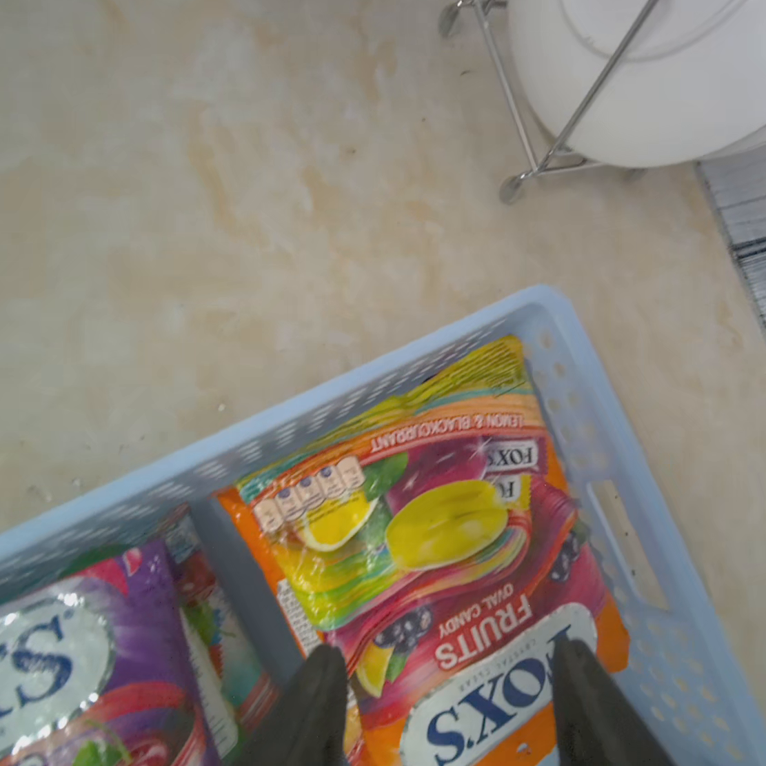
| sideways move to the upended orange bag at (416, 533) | Left 1.5 centimetres |
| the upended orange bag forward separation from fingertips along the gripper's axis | 7.6 centimetres |
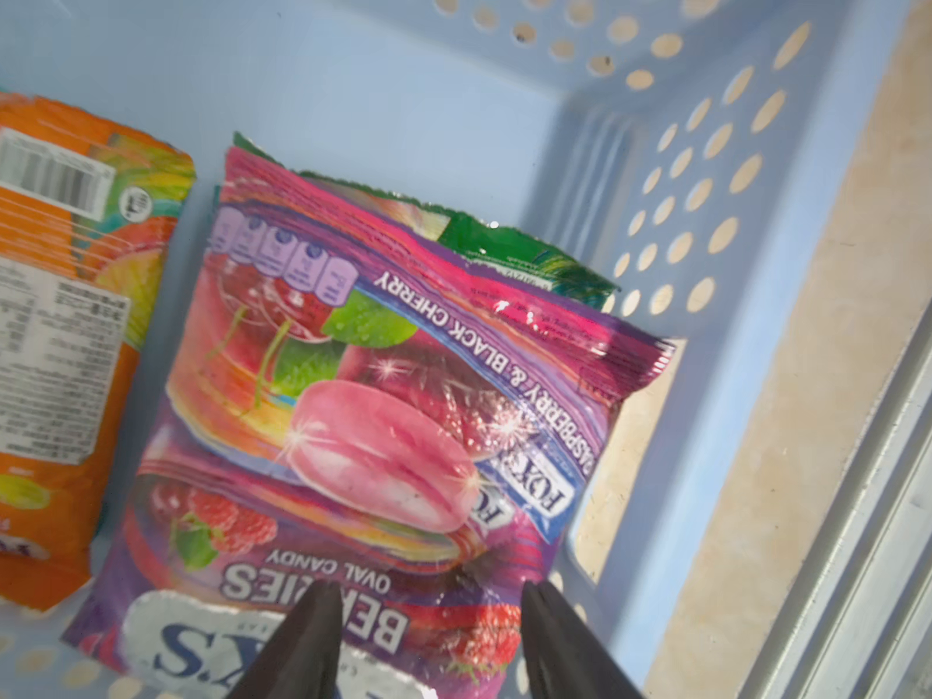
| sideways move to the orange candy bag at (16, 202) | Left 13.4 centimetres |
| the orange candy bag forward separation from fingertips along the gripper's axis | 7.7 centimetres |
